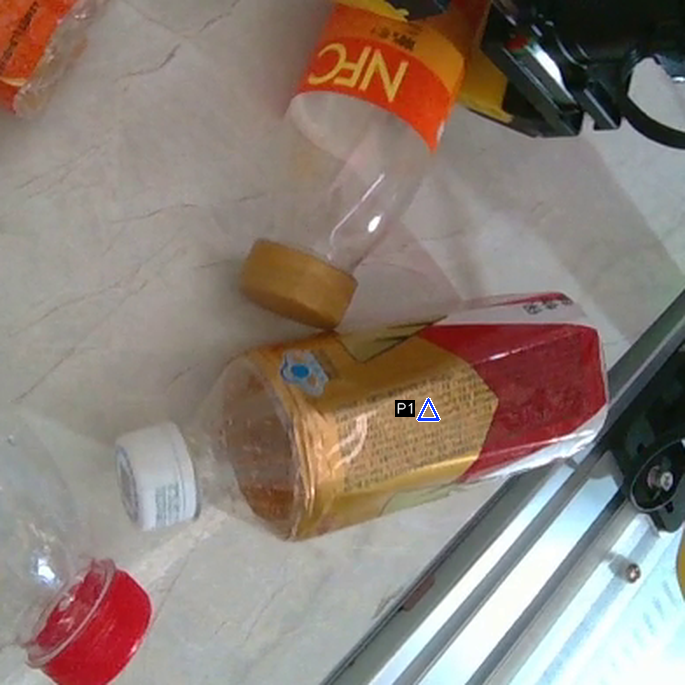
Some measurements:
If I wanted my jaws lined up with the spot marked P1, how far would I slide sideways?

1.3 inches to the right

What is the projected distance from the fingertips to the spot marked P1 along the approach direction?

4.5 inches

